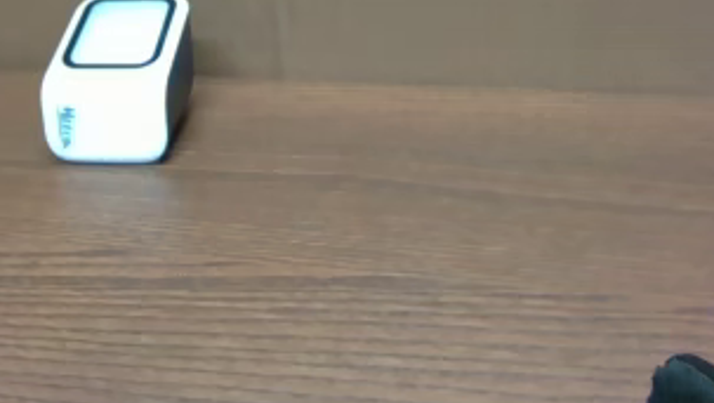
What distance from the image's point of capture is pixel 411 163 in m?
0.524

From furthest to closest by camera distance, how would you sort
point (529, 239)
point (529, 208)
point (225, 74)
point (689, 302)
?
point (225, 74) → point (529, 208) → point (529, 239) → point (689, 302)

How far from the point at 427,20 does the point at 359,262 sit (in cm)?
25.6

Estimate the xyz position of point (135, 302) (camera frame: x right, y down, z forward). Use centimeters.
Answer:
(-11.7, 5.3, 40.0)

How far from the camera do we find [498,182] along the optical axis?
502mm

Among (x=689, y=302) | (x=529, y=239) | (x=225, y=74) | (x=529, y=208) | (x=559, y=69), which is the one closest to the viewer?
(x=689, y=302)

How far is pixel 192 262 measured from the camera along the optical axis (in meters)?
0.430

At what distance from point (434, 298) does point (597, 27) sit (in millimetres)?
296

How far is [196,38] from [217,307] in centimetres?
32.0

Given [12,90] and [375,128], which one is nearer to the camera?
[375,128]

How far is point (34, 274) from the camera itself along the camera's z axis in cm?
41.9

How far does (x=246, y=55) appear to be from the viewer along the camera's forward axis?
2.118 ft

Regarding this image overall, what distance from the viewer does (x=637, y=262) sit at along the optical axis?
0.429 meters

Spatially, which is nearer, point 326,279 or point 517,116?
point 326,279

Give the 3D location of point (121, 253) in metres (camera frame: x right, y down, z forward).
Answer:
(-0.136, 0.030, 0.437)

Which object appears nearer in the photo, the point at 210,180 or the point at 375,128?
the point at 210,180

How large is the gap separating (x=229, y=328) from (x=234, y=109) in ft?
0.848

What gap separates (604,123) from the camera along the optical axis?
573 mm

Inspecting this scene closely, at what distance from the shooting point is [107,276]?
0.420m

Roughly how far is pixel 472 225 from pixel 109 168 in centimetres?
24.9

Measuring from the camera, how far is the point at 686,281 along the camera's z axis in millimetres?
416

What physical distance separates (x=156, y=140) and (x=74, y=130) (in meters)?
0.058

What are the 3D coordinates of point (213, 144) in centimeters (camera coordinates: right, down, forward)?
(-10.5, -4.2, 55.0)
